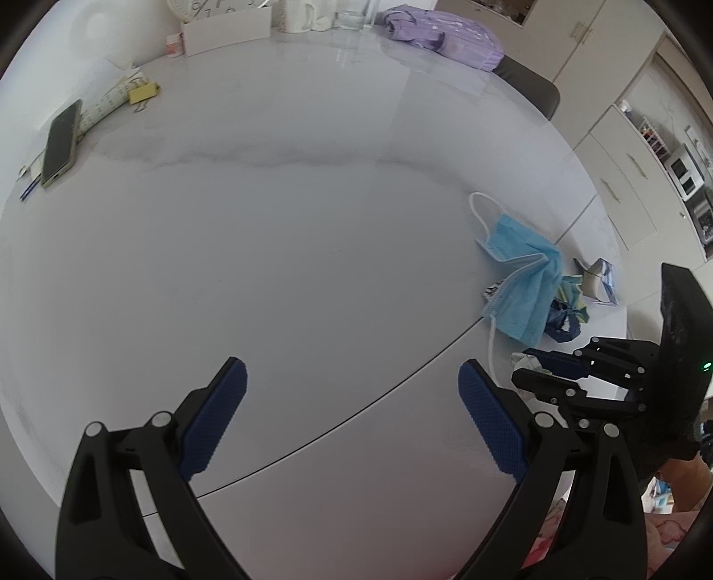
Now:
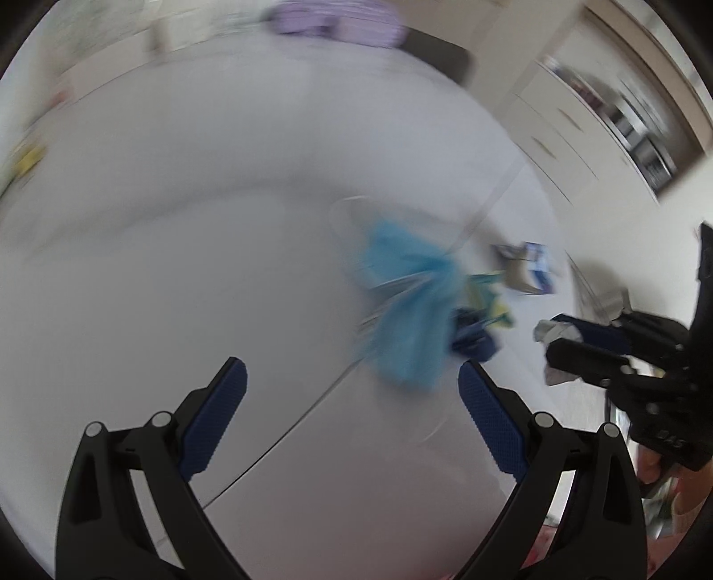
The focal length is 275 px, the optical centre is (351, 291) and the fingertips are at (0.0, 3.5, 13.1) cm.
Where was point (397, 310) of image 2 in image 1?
[519, 280]
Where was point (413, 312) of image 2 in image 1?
[531, 284]
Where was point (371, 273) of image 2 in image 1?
[497, 252]
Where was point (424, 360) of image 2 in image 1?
[530, 327]
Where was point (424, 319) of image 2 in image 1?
[537, 291]
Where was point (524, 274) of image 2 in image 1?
[595, 286]
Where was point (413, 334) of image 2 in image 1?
[528, 301]
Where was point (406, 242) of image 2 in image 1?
[526, 233]
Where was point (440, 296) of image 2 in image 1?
[552, 274]
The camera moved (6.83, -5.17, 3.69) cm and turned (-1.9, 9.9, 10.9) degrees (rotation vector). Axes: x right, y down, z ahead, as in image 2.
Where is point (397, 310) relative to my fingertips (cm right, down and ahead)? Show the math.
Match in image 1: (519, 280)
Lens distortion: too large to triangulate
Depth ≈ 18.6 cm
Right of the camera = (x − centre x) × depth ÷ focal length = (397 − 351) × 18.6 ÷ 275 = 3.1 cm
Down from the camera = (y − centre y) × depth ÷ focal length = (310 − 291) × 18.6 ÷ 275 = 1.3 cm
Offset = (right, down, depth) − fingertips = (3.1, 1.3, 18.6) − (0.0, 3.5, 13.1) = (3.1, -2.2, 5.5) cm
Would closing now pinch that exact spot? no
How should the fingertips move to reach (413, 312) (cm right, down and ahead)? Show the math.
Match in image 1: (531, 284)
Lens distortion: too large to triangulate
Depth ≈ 17.9 cm
Right of the camera = (x − centre x) × depth ÷ focal length = (413 − 351) × 17.9 ÷ 275 = 4.0 cm
Down from the camera = (y − centre y) × depth ÷ focal length = (312 − 291) × 17.9 ÷ 275 = 1.4 cm
Offset = (right, down, depth) − fingertips = (4.0, 1.4, 17.9) − (0.0, 3.5, 13.1) = (4.0, -2.1, 4.8) cm
Would closing now pinch that exact spot? no
